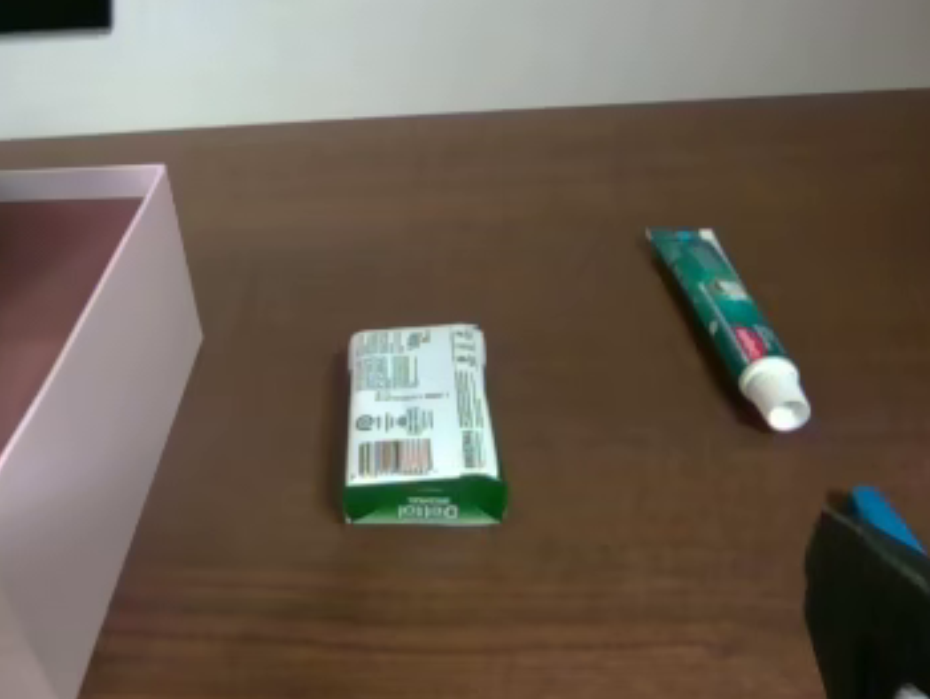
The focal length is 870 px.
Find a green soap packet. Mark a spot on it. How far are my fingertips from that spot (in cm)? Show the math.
Where the fingertips would meet: pixel (344, 571), depth ≈ 9.5 cm
Green soap packet: pixel (421, 431), depth ≈ 30.8 cm
Forward = object depth - fingertip depth = 30.8 - 9.5 = 21.3 cm
Right of the fingertips ≈ 2.7 cm
Down from the fingertips ≈ 2.8 cm
Straight-line distance = sqrt(forward^2 + right^2 + down^2) = sqrt(21.3^2 + 2.7^2 + 2.8^2) = 21.7 cm
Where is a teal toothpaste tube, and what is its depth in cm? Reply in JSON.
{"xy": [686, 245], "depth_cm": 42.0}
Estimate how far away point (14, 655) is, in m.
0.233
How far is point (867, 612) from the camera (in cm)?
7.9
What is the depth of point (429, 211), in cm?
50.1
